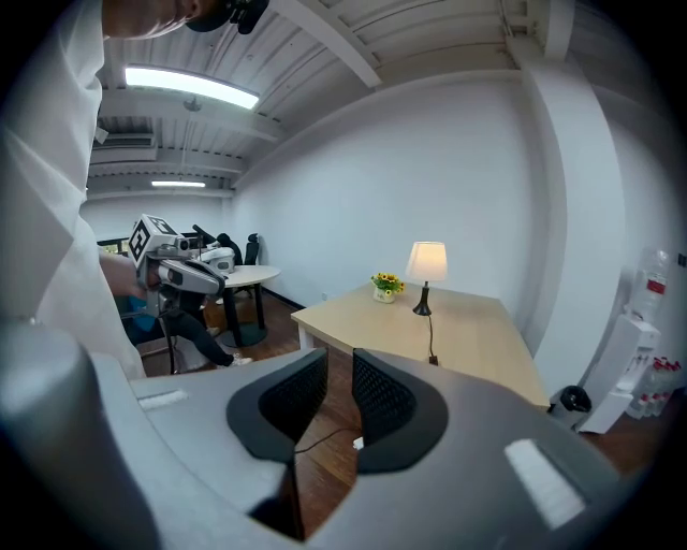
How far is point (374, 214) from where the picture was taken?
1.41 meters

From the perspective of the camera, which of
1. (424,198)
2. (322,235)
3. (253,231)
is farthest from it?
(253,231)

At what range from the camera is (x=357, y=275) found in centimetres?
161.5

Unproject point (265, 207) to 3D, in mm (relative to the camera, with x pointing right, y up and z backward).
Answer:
(-1358, 1105, -2539)

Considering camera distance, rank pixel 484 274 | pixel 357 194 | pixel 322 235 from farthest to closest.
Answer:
1. pixel 322 235
2. pixel 357 194
3. pixel 484 274

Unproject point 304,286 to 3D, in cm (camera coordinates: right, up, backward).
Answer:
(-54.9, -20.1, -218.5)

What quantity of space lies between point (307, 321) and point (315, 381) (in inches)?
24.42

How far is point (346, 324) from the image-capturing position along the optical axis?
65.7 cm

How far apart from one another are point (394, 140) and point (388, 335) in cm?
154.2

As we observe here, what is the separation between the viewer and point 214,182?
343.7cm

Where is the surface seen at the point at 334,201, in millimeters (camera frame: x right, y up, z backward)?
(-106, 755, -1656)

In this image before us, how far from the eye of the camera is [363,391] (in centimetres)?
9.2

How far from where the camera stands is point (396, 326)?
64.9cm

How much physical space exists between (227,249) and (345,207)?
1.27 meters

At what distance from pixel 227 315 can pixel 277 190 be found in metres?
1.92

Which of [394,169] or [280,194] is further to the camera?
[280,194]

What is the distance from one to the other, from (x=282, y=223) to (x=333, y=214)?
1001 mm

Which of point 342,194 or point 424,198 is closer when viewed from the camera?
point 424,198

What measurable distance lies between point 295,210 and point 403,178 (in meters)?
1.44

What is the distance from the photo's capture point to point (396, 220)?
4.247ft

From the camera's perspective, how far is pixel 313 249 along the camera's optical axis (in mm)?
1955

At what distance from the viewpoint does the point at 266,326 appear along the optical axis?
6.092 ft

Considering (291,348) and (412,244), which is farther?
(291,348)
